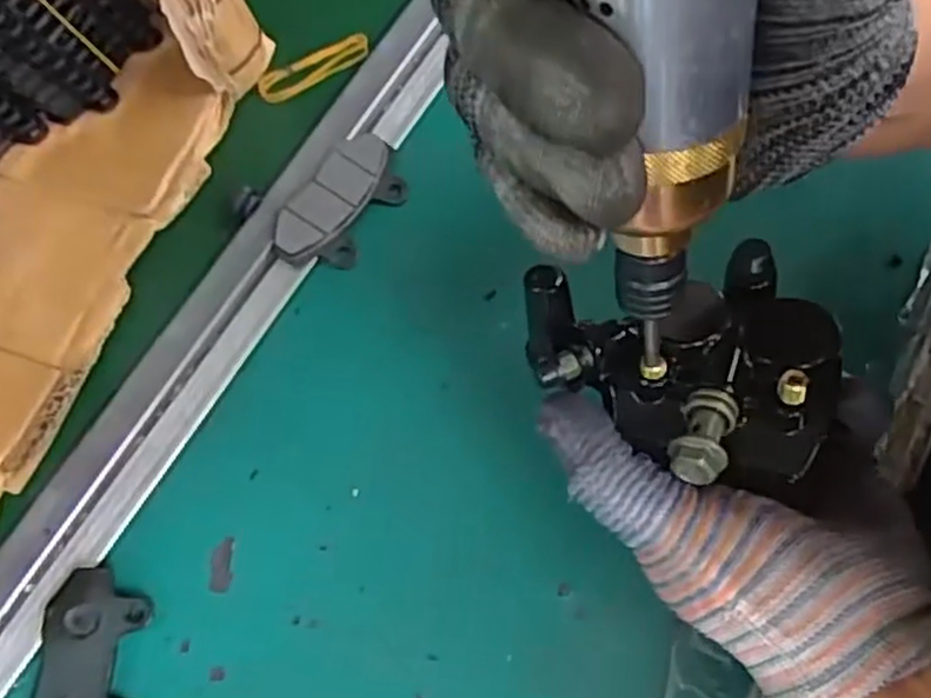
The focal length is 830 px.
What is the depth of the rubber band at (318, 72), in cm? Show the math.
Endpoints: (257, 93), (368, 43)
True size ≈ 6.3 cm
Size in the image = √((368 − 257)² + (93 − 43)²) = 122 px
Distance from the camera = focal length × true size ÷ size in the image = 830 × 6.3 ÷ 122 = 42.9 cm
